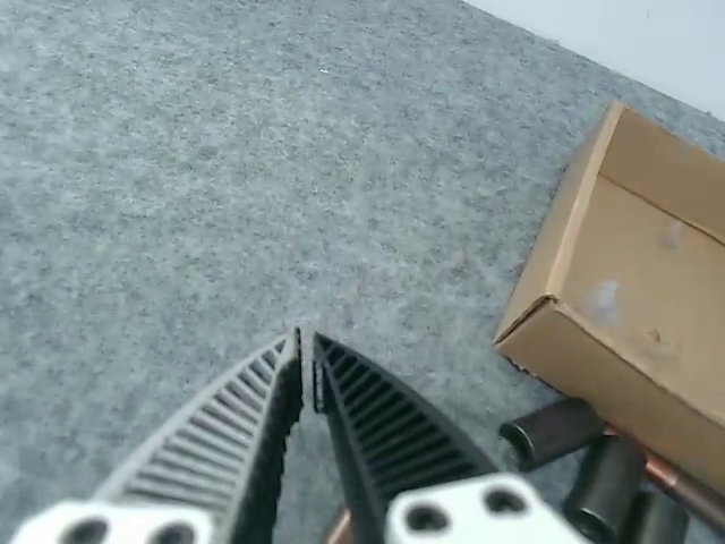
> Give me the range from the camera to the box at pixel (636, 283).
27.4 centimeters
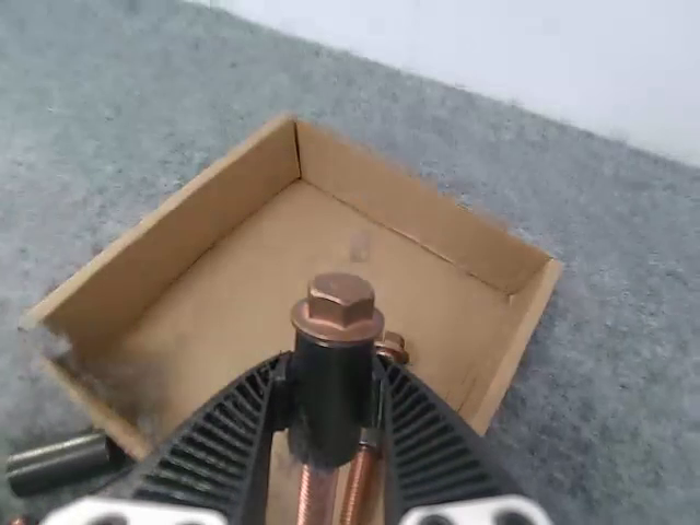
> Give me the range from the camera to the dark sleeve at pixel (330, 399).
11.6 centimeters
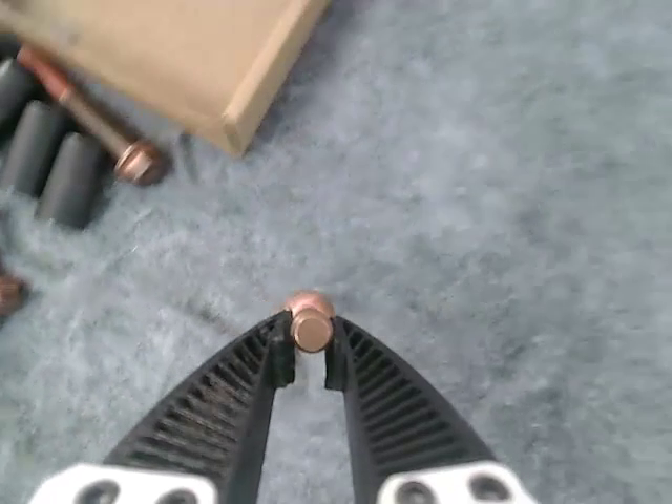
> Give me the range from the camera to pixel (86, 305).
20.2 centimeters
